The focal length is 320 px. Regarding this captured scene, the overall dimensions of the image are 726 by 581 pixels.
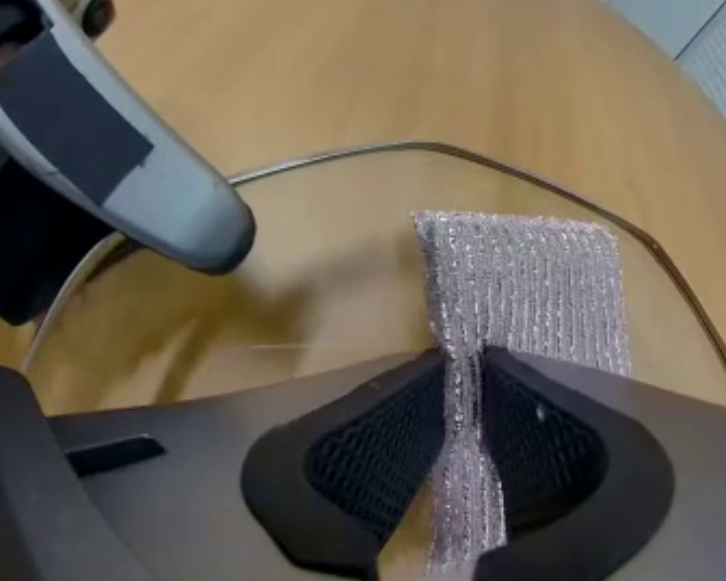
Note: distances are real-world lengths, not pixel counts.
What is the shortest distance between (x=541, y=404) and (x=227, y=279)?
0.147 metres

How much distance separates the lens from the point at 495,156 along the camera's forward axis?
0.657 ft

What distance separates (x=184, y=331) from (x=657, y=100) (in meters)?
0.515

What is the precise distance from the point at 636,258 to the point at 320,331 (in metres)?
0.221

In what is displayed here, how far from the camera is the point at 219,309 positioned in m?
0.165

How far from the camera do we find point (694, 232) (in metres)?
0.199

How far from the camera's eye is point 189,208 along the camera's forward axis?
84 mm

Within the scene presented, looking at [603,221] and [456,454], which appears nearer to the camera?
[456,454]

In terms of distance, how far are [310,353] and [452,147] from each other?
0.503 ft

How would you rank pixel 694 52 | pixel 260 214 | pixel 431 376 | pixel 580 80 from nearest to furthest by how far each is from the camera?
pixel 431 376 < pixel 260 214 < pixel 580 80 < pixel 694 52

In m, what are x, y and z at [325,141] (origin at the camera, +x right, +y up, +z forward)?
(-0.027, 0.090, 0.193)

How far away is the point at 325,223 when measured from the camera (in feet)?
0.589

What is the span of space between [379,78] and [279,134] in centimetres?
8.8

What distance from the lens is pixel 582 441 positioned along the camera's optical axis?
0.062 m

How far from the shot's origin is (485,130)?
0.206m

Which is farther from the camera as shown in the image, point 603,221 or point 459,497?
point 603,221

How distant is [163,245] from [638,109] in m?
0.426

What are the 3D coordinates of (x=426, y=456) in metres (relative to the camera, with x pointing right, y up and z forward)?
(0.018, -0.055, 0.106)

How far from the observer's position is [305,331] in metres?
0.165

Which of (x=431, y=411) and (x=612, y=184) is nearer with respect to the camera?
(x=431, y=411)

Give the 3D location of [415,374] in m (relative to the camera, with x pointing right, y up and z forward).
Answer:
(0.015, -0.025, 0.098)

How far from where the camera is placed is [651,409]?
5.7 centimetres

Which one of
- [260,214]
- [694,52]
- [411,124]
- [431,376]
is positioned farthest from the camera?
[694,52]
